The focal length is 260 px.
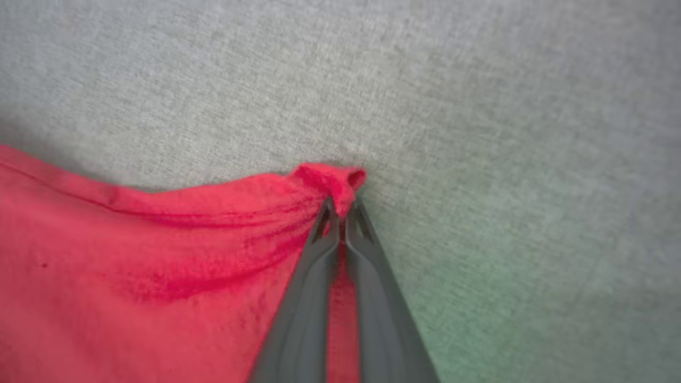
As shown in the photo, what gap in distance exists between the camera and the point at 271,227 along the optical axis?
0.10 metres

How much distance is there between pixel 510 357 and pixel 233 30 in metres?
0.15

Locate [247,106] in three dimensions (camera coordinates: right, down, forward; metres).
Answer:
(-0.034, -0.030, 0.095)

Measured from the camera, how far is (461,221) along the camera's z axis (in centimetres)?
8.7

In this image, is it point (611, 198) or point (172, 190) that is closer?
point (611, 198)

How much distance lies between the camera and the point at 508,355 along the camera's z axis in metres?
0.09

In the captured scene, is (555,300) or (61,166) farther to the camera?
(61,166)

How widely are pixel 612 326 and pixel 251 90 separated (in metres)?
0.15

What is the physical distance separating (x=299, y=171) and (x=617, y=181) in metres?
0.10

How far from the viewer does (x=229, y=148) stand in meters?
0.10

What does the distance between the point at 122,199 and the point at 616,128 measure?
183 mm

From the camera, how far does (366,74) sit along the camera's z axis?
0.09 metres

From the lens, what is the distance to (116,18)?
0.335 ft

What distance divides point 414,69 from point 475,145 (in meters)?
0.03

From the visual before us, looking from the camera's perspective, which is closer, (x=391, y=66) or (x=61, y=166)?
(x=391, y=66)

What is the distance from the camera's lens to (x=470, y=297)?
3.47 inches

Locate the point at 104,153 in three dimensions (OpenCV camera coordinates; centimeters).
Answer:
(-9.9, -1.5, 10.7)

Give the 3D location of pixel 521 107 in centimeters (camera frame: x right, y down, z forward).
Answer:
(5.9, -2.6, 8.3)

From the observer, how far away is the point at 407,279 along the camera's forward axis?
3.58 inches

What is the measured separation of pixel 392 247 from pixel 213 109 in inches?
3.28

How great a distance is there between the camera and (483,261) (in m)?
0.09
